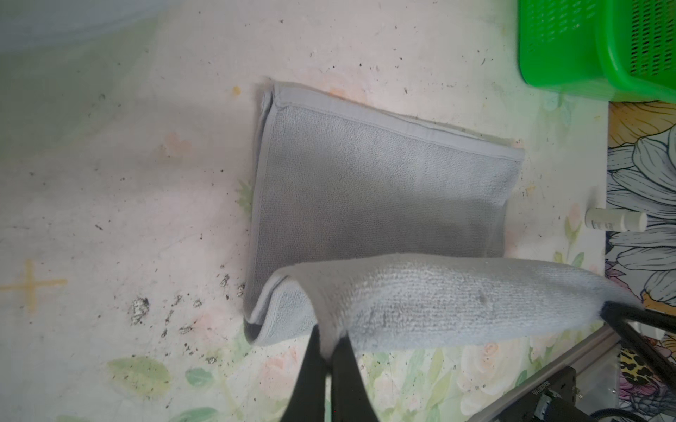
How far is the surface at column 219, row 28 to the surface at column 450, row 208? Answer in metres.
It comes to 0.284 meters.
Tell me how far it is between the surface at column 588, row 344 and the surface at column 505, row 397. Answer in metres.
Straight line: 0.252 meters.
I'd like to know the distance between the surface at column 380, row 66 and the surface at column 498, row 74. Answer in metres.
About 0.186 meters apart.
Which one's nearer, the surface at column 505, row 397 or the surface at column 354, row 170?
The surface at column 354, row 170 is nearer the lens.
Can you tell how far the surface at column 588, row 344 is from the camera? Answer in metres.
It's roughly 0.452 meters from the lens.
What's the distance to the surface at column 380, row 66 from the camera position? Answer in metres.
I'd say 0.240 meters.
